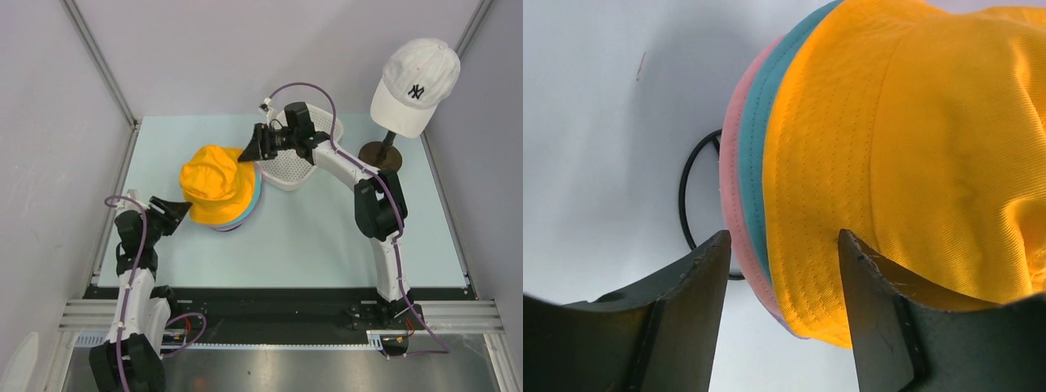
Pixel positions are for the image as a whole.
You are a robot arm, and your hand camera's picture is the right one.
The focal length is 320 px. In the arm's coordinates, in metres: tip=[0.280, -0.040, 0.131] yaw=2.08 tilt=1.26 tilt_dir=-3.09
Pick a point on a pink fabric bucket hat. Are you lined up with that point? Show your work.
Pink fabric bucket hat: pixel (731, 163)
Going straight down, the gripper lands at: (781, 230)
Gap right in the image ≈ -0.008 m
Gap up in the image ≈ 0.034 m
Image right, in the arm's axes = (cos(yaw), sin(yaw)) = (cos(2.08), sin(2.08)) = (-0.487, 0.873)
Image up, in the arm's axes = (-sin(yaw), cos(yaw)) = (-0.873, -0.487)
Move = gap right × image right + gap up × image up = -0.008 × (-0.487, 0.873) + 0.034 × (-0.873, -0.487) = (-0.026, -0.024) m
Target = tip + move = (0.280, -0.040) + (-0.026, -0.024) = (0.254, -0.064) m
Length of the move = √((-0.026)² + (-0.024)²) = 0.035 m
Lined up (within 0.02 m)? 0.035 ≥ 0.02, so no
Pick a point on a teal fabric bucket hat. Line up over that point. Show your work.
Teal fabric bucket hat: pixel (756, 155)
Going straight down, the gripper lands at: (781, 230)
Gap right in the image ≈ -0.006 m
Gap up in the image ≈ 0.036 m
Image right, in the arm's axes = (cos(yaw), sin(yaw)) = (cos(2.08), sin(2.08)) = (-0.487, 0.873)
Image up, in the arm's axes = (-sin(yaw), cos(yaw)) = (-0.873, -0.487)
Move = gap right × image right + gap up × image up = -0.006 × (-0.487, 0.873) + 0.036 × (-0.873, -0.487) = (-0.029, -0.023) m
Target = tip + move = (0.280, -0.040) + (-0.029, -0.023) = (0.251, -0.063) m
Length of the move = √((-0.029)² + (-0.023)²) = 0.037 m
Lined up before moving (within 0.02 m)? 0.037 ≥ 0.02, so no
